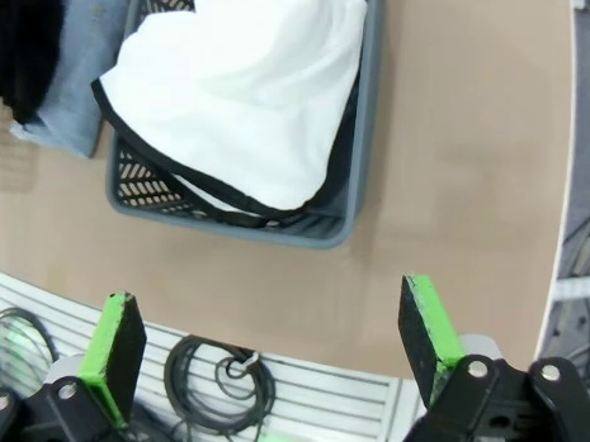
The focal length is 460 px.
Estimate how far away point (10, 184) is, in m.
0.600
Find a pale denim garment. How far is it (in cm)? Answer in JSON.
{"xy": [67, 123], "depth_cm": 51.2}
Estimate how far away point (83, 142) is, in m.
0.524
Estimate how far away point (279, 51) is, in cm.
33.2
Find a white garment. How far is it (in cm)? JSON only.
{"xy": [234, 88], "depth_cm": 33.3}
